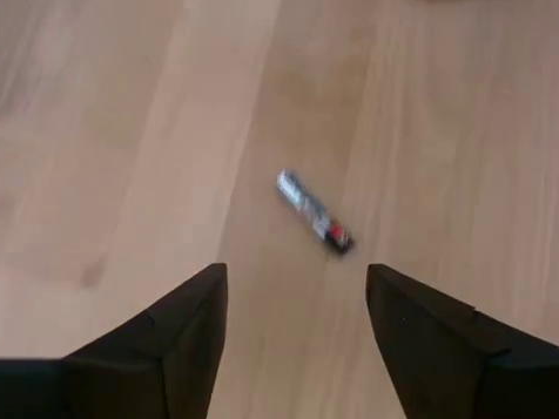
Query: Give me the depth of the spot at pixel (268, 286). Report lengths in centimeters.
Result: 16.1cm.
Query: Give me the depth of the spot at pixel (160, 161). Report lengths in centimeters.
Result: 16.9cm.
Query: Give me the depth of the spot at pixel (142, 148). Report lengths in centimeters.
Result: 17.0cm.
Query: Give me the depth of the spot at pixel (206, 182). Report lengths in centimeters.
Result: 16.8cm.
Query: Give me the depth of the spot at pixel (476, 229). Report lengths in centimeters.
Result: 16.5cm.
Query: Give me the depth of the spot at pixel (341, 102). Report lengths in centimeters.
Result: 17.3cm.
